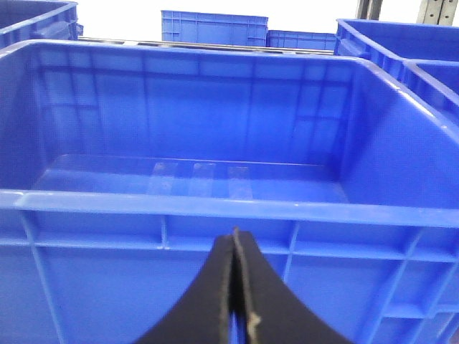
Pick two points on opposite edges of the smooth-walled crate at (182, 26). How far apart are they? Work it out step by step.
Real size ≈ 34.7 cm
Opposite edges: (162, 25), (267, 32)
Size in pixels = √((267 − 162)² + (32 − 25)²) = 105 px
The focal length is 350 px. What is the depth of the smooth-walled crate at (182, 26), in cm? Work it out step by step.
Distance from the camera = focal length × real size / size in pixels = 350 × 34.7 / 105 = 115.7 cm
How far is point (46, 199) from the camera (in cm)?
16.0
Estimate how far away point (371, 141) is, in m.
0.387
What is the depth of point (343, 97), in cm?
44.8
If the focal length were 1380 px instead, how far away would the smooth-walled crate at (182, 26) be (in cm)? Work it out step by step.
Distance from the camera = focal length × real size / size in pixels = 1380 × 34.7 / 105 = 456.1 cm
